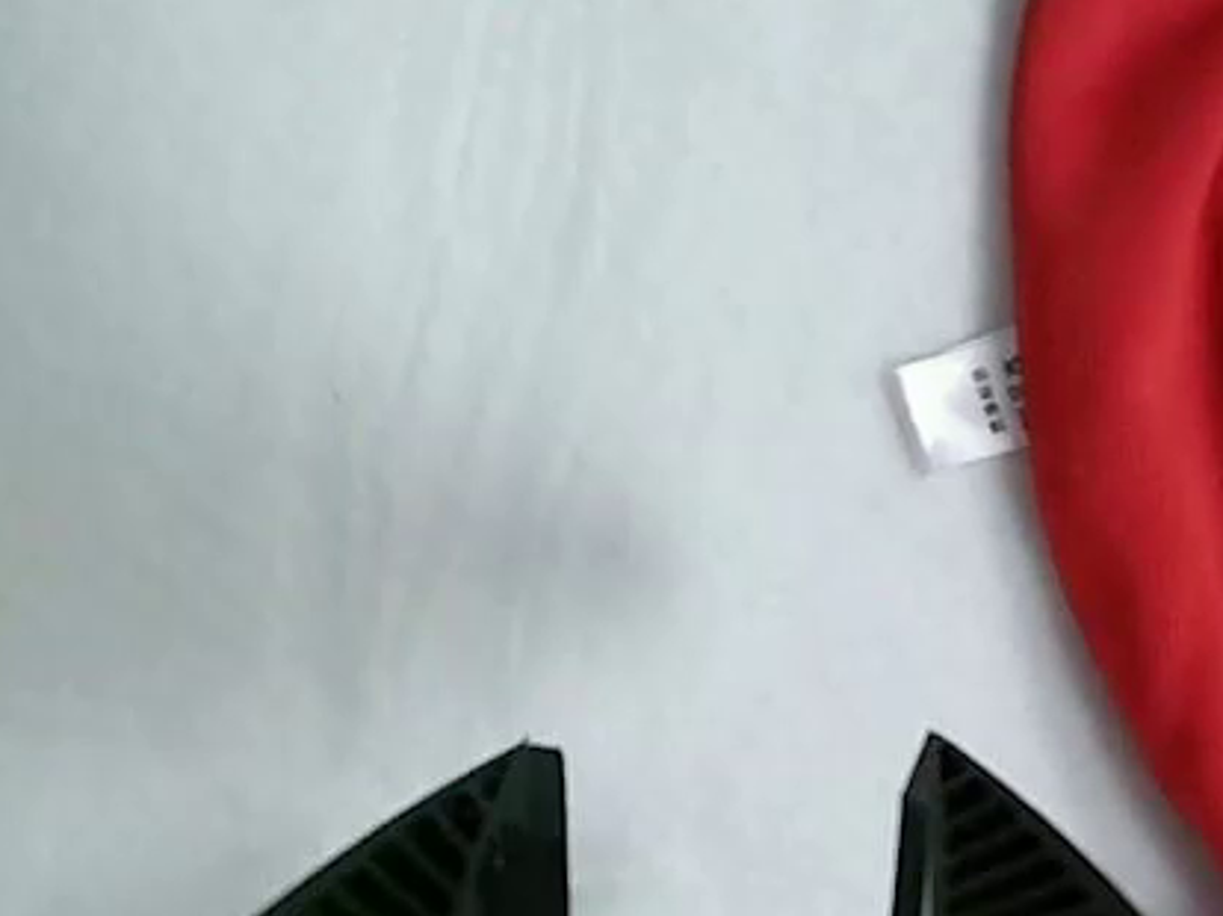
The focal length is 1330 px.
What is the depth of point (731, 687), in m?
0.176
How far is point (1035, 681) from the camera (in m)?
0.176
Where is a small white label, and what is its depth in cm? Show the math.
Location: (967, 400)
Edge pixels: (903, 425), (1020, 386)
Size in the image = √((1020 - 903)² + (425 - 386)²) = 123 px
Real size ≈ 1.7 cm
Distance from the camera = focal length · real size / size in the image = 1330 · 1.7 / 123 = 18.4 cm
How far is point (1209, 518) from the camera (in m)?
0.173
